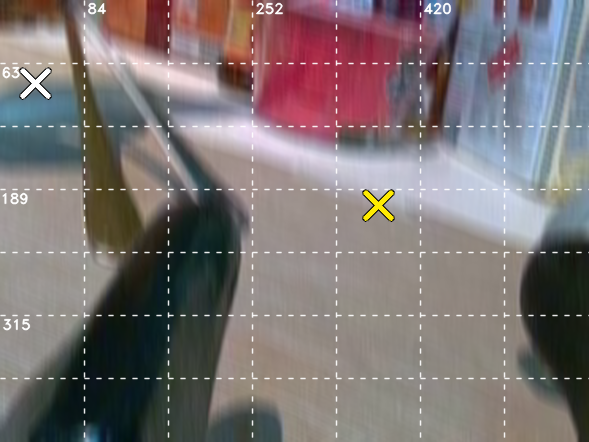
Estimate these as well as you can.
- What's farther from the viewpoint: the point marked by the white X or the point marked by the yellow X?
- the point marked by the white X
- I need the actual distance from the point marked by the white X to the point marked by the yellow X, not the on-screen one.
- 23 cm
